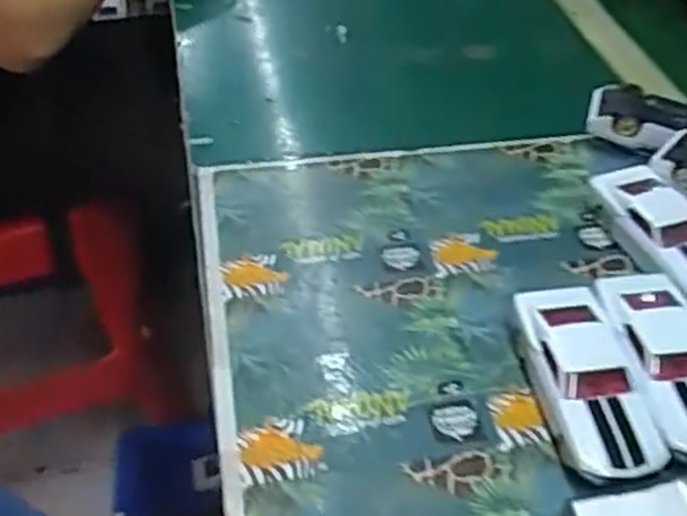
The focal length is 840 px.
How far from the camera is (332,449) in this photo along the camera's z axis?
0.467 m

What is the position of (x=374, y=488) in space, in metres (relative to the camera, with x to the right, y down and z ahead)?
(0.017, 0.123, 0.448)

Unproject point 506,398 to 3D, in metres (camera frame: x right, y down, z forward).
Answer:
(0.096, 0.083, 0.490)

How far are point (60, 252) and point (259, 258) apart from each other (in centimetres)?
54.3

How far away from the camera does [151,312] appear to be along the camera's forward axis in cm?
110.4

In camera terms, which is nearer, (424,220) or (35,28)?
(424,220)

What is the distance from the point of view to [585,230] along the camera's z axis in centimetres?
60.3

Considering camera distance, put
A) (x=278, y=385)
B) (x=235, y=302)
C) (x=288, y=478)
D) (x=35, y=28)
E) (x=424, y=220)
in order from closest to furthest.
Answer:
(x=288, y=478)
(x=278, y=385)
(x=235, y=302)
(x=424, y=220)
(x=35, y=28)

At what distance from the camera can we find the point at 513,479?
0.453 metres

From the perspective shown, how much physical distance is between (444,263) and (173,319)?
0.606 m

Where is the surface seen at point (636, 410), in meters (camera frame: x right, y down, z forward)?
(0.161, 0.084, 0.459)

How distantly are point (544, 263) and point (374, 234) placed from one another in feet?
0.399

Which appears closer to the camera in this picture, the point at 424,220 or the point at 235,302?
the point at 235,302

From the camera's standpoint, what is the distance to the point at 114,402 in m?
1.175

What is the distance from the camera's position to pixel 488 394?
1.612ft

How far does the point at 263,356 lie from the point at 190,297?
0.571 metres

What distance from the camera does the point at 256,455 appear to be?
464 mm

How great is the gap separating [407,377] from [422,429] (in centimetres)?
3.7

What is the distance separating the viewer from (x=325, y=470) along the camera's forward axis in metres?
0.455

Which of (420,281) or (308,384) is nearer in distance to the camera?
(308,384)

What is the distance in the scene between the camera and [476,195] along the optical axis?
0.638 m

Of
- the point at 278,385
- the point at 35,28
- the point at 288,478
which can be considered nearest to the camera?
the point at 288,478

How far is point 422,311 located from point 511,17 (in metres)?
0.568
